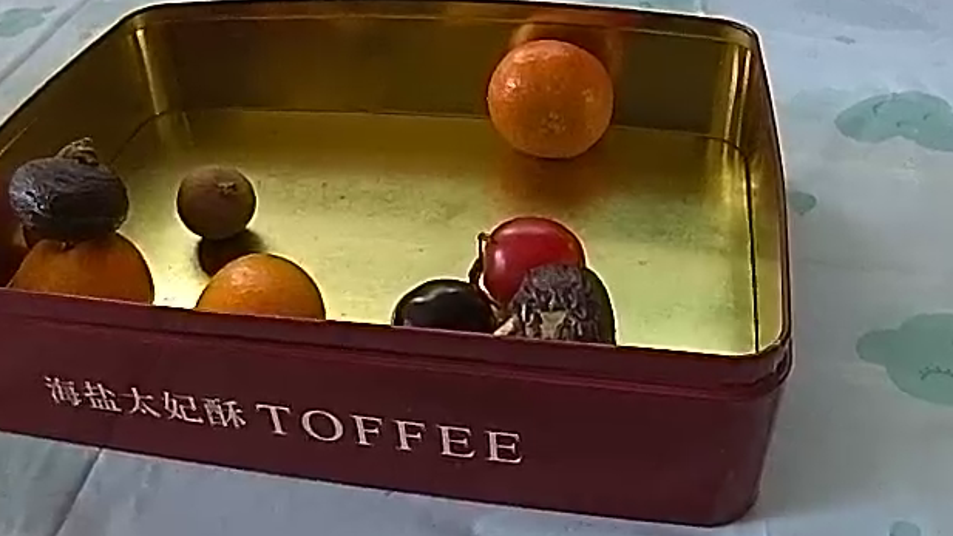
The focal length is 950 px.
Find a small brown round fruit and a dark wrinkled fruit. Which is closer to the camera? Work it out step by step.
Small brown round fruit: at (218, 198), depth ≈ 28.4 cm
Dark wrinkled fruit: at (561, 303), depth ≈ 22.0 cm
Depths: 22.0 < 28.4
Answer: dark wrinkled fruit
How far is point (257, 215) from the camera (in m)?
0.308
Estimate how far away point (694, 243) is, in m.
0.294
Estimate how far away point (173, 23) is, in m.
0.334
